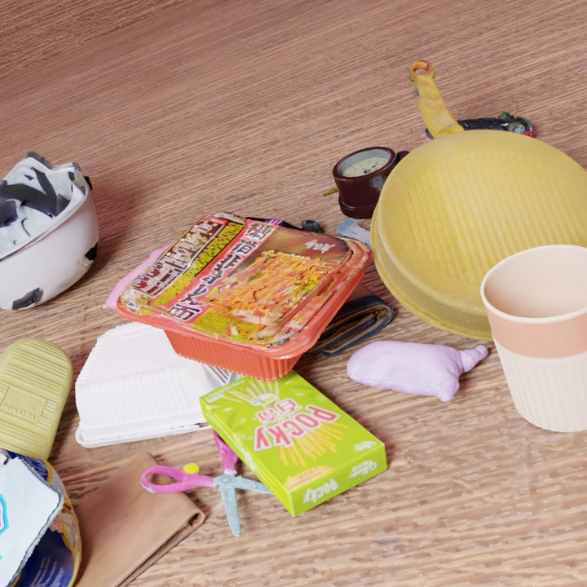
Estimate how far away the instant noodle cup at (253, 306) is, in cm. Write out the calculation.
Endpoints: (105, 306), (369, 256)
True size: about 23.5 cm
Size in pixels = sqrt((369 - 105)^2 + (306 - 256)^2) = 269 px
Focal length: about 750 px
Depth = focal length * true size / size in pixels = 750 * 23.5 / 269 = 65.5 cm
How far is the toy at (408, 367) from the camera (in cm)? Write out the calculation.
Endpoints: (348, 361), (473, 368)
True size: about 10.2 cm
Size in pixels = sqrt((473 - 348)^2 + (368 - 361)^2) = 125 px
Depth = focal length * true size / size in pixels = 750 * 10.2 / 125 = 61.2 cm
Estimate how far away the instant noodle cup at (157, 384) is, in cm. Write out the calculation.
Endpoints: (77, 376), (240, 376)
True size: about 15.7 cm
Size in pixels = 240 - 77 = 163 px
Depth = focal length * true size / size in pixels = 750 * 15.7 / 163 = 72.2 cm
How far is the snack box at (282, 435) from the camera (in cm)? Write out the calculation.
Endpoints: (242, 376), (347, 489)
True size: about 12.3 cm
Size in pixels = sqrt((347 - 242)^2 + (489 - 376)^2) = 154 px
Depth = focal length * true size / size in pixels = 750 * 12.3 / 154 = 59.9 cm
